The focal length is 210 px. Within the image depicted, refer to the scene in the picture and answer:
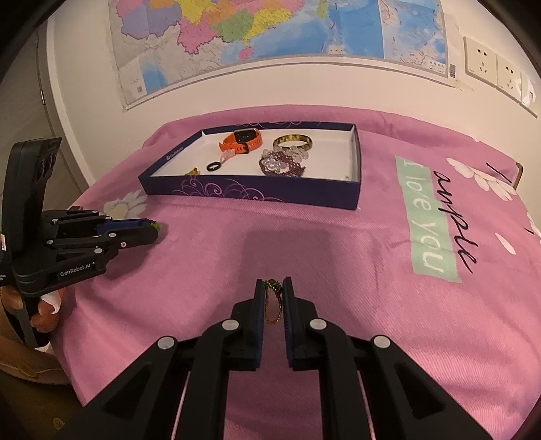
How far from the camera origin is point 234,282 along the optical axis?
151 mm

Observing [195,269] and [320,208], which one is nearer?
[195,269]

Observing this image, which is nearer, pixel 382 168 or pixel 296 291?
pixel 296 291

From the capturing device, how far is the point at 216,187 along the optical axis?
22.9 cm

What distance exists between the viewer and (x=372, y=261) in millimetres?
144

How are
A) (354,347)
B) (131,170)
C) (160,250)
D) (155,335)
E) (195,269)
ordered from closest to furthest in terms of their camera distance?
(354,347) < (155,335) < (195,269) < (160,250) < (131,170)

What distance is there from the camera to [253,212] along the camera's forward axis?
209mm

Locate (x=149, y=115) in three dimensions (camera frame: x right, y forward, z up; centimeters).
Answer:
(-39.6, 53.7, 35.1)

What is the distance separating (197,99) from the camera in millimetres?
457

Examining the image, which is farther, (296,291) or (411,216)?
(411,216)

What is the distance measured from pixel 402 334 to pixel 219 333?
4.37 inches

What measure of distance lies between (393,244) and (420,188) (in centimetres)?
11.0

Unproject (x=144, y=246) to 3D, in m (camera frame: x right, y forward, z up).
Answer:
(-0.137, 0.195, -0.026)

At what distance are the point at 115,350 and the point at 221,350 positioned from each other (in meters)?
0.130

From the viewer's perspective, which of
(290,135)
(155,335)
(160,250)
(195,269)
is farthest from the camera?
(290,135)

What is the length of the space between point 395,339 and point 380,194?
0.510 ft

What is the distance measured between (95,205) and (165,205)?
0.214 m

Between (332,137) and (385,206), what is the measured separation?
0.180 meters

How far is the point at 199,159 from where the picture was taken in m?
0.337

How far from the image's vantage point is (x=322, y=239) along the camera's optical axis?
16.9 centimetres

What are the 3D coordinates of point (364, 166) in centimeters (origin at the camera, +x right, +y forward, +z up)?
(12.4, 25.1, 7.3)

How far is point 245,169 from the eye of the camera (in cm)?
27.9

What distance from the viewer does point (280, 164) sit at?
0.260 m
